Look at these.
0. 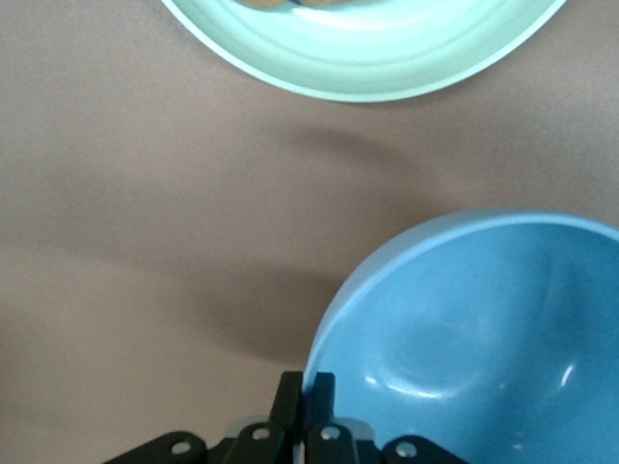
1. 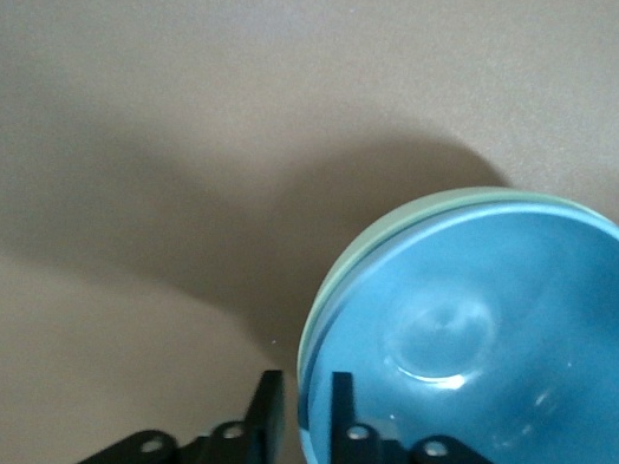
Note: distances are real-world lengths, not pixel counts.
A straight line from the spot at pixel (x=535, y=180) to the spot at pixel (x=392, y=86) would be 0.075 m long.
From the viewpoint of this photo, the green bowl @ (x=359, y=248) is 0.140 m away.
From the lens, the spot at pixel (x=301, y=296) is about 0.214 m away.
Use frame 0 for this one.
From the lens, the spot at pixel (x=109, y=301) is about 0.265 m away.
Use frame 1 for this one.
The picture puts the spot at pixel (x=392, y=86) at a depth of 0.180 m.
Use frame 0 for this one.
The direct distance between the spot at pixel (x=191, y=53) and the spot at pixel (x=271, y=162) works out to 0.061 m.
